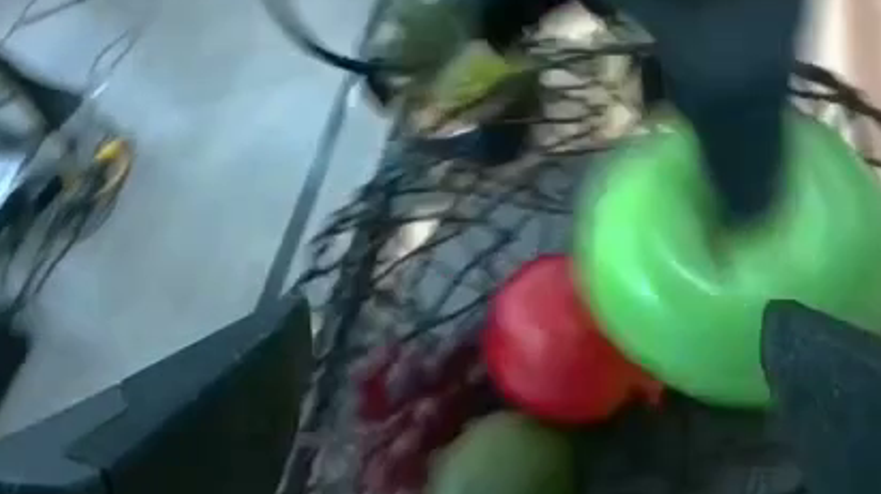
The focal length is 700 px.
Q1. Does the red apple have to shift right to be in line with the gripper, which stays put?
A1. No.

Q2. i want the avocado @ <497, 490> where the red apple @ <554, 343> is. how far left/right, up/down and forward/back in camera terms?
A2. Right: 2.6 cm / up: 6.3 cm / forward: 0.8 cm.

